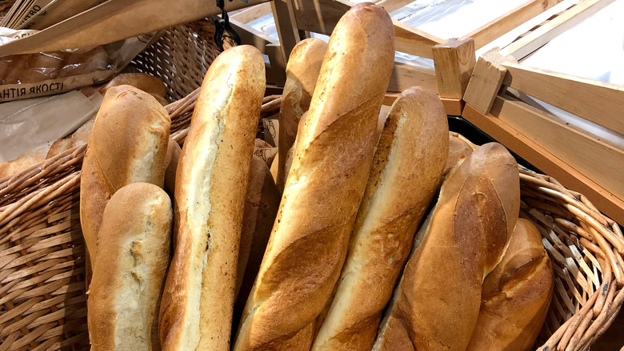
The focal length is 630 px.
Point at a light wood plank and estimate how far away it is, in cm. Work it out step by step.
Pixel: (486, 81)
Endpoints: (476, 109), (497, 47)
Size in pixels = sqrt((497 - 476)^2 + (109 - 47)^2) = 65 px
True size: about 8.8 cm
Distance from the camera = focal length * true size / size in pixels = 630 * 8.8 / 65 = 85.3 cm
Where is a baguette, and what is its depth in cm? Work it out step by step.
Pixel: (122, 153)
Endpoints: (90, 257), (147, 94)
Size in pixels = sqrt((147 - 90)^2 + (257 - 94)^2) = 173 px
True size: about 17.2 cm
Distance from the camera = focal length * true size / size in pixels = 630 * 17.2 / 173 = 62.6 cm
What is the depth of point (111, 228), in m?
0.57
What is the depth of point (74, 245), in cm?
69.2
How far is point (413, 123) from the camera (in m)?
0.59
